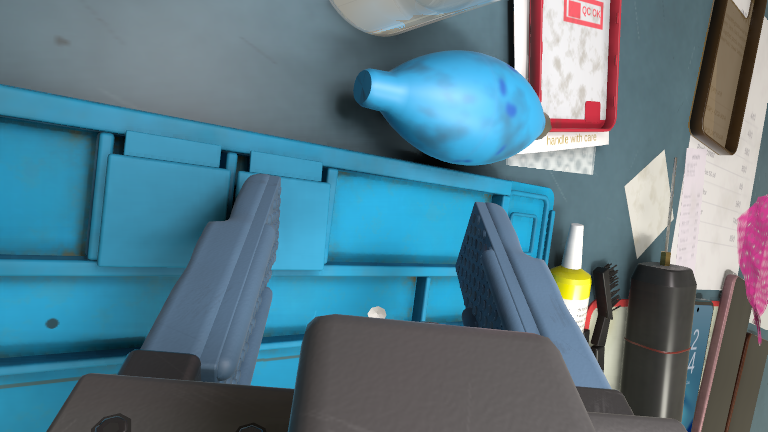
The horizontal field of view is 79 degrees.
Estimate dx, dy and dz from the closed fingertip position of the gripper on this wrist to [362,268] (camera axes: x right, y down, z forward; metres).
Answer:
(-0.006, 0.019, 0.037)

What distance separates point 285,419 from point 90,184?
114 mm

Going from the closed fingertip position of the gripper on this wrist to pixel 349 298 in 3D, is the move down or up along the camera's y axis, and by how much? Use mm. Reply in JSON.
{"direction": "down", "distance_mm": 33}

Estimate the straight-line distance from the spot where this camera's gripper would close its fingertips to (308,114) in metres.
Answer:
0.057

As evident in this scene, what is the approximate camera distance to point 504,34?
0.245 metres

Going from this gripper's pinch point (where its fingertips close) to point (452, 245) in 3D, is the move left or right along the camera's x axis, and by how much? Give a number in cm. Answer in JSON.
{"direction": "right", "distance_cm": 3.8}

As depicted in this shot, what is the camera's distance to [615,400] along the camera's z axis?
9.0 cm

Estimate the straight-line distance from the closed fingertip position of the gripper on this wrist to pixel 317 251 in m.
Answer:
0.030

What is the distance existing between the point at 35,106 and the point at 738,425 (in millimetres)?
666

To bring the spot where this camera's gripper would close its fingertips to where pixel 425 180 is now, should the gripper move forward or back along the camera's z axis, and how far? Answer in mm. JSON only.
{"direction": "forward", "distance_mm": 52}

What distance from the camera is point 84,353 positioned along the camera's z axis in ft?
0.474

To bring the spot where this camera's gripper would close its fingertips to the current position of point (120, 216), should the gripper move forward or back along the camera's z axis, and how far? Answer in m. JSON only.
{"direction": "back", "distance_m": 0.019}

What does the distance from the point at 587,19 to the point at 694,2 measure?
0.549ft

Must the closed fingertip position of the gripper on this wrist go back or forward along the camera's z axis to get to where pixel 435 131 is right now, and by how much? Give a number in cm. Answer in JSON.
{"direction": "forward", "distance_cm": 2.1}

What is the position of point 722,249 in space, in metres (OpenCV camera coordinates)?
(0.328, 0.032, 0.455)

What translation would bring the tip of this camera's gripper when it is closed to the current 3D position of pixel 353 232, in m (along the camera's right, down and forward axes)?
(-0.010, 0.004, 0.042)

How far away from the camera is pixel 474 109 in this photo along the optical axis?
0.177 m

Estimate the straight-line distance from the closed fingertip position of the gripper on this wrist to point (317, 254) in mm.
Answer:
30

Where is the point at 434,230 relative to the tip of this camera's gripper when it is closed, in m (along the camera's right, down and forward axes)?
(0.028, 0.004, 0.069)

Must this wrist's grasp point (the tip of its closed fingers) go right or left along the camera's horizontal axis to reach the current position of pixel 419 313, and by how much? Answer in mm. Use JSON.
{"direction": "right", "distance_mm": 20}
